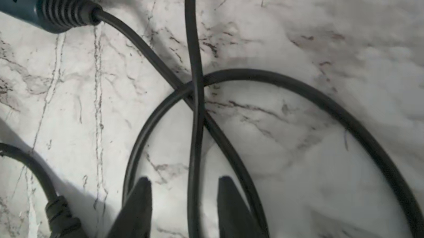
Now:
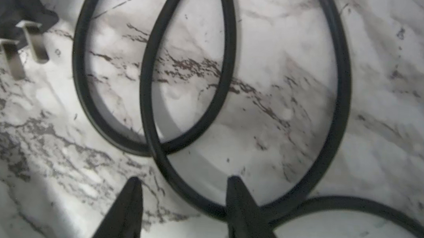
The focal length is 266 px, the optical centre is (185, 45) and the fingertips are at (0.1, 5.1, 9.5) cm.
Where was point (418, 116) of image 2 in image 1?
out of view
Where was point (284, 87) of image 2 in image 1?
out of view
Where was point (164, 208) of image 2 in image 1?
out of view
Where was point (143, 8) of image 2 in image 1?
[164, 208]
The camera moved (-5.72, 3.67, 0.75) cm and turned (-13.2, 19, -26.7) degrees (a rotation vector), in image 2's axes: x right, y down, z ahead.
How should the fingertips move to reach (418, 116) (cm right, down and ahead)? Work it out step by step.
In image 1: out of view, so can't triangulate
Depth by eye ≈ 11.0 cm
Right of the camera ≈ 9.7 cm
Down from the camera ≈ 2.8 cm
Offset = (right, down, depth) - fingertips = (9.7, 2.8, 11.0) - (0.1, 5.1, 9.5) = (9.6, -2.3, 1.5) cm
Between the fingers? no
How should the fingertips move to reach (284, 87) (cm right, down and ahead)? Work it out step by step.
In image 1: out of view, so can't triangulate
Depth by eye ≈ 11.1 cm
Right of the camera = (x - centre x) * depth / focal length = (284 - 185) * 11.1 / 266 = 4.1 cm
Down from the camera = (y - centre y) * depth / focal length = (87 - 45) * 11.1 / 266 = 1.8 cm
Offset = (right, down, depth) - fingertips = (4.1, 1.8, 11.1) - (0.1, 5.1, 9.5) = (4.0, -3.3, 1.6) cm
Between the fingers? no
